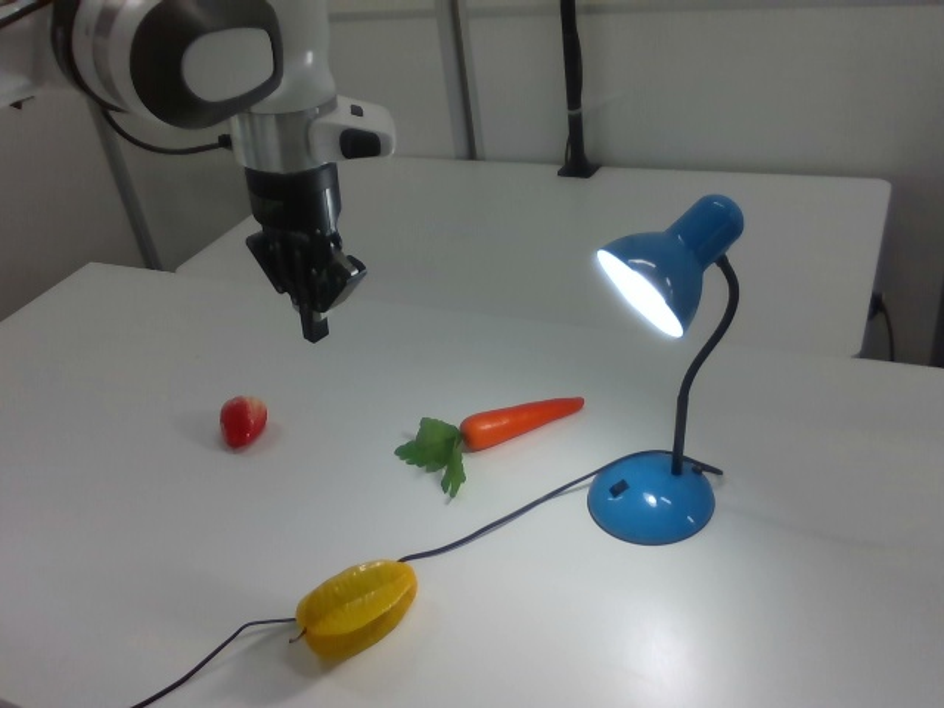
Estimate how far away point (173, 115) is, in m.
0.60
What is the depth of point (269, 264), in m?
0.81
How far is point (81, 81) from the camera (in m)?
0.63
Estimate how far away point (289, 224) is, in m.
0.73
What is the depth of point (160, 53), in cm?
57.1
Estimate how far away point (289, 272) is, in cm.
78.9
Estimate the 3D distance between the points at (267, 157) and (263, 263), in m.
0.14
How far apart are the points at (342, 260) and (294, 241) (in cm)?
4.9
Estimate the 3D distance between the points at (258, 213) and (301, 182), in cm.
5.2
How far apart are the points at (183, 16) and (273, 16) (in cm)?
7.0
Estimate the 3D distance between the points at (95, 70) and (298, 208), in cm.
18.1
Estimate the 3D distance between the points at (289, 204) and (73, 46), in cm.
18.9
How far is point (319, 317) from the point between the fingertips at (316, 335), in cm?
3.3
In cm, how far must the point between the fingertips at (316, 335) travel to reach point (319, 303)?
5.8
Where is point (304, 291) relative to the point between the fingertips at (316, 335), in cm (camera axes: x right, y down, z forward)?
-0.3, -3.8, -4.4
